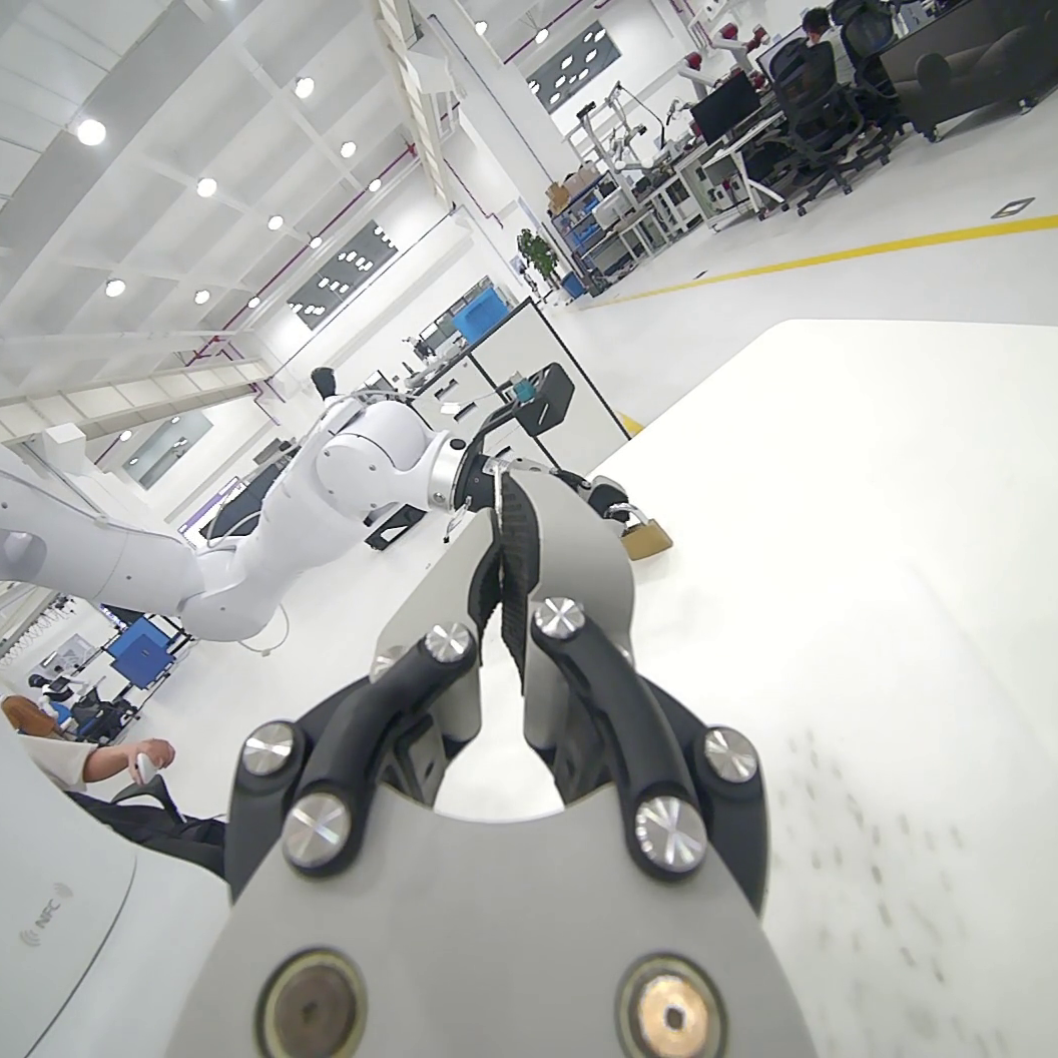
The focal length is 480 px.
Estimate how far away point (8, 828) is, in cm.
27.2
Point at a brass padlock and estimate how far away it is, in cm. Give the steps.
Position in the image: (646, 538)
Edge pixels: (627, 504), (654, 554)
Size in the image = sqrt((654 - 627)^2 + (554 - 504)^2) = 57 px
Physical size: about 5.5 cm
Distance = focal length * physical size / size in the image = 480 * 5.5 / 57 = 46.3 cm
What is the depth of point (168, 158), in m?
3.84
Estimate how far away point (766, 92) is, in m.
3.99
